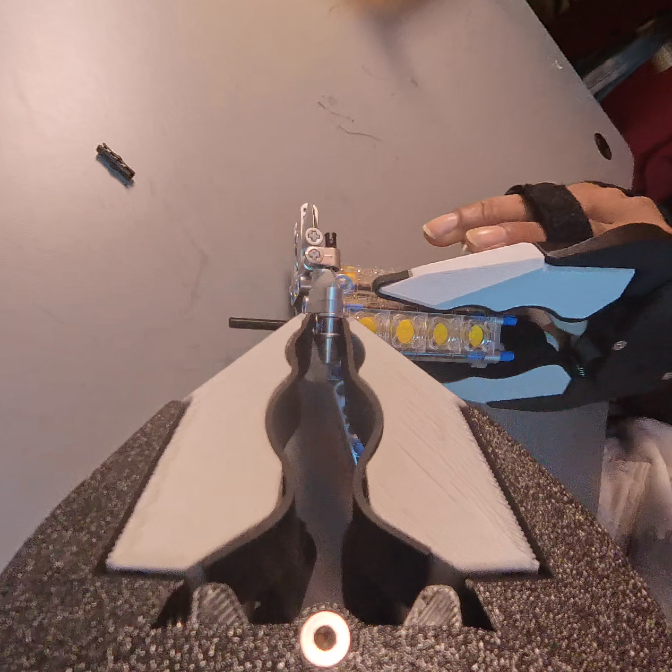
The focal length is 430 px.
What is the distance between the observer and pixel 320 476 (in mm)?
191

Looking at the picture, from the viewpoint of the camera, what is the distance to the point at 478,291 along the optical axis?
0.172 m

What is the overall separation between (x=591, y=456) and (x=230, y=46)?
0.358 meters

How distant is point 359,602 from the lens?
7.02 inches

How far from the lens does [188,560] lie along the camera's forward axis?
0.202ft

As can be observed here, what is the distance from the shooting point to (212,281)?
0.194 m

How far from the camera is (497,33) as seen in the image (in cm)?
45.8

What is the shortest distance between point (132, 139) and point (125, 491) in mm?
174

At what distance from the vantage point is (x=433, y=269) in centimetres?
17.4

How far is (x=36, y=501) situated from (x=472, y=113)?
0.403 metres

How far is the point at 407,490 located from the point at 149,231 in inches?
6.33

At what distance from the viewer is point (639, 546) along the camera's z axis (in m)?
0.275

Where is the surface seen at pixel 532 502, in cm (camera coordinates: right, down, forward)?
(3.4, 2.9, 7.2)

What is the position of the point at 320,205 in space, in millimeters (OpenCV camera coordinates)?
(-9, -71, 246)

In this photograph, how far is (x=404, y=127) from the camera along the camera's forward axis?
12.42 inches

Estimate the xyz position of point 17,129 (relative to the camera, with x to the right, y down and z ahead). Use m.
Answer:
(-0.122, -0.078, 0.170)
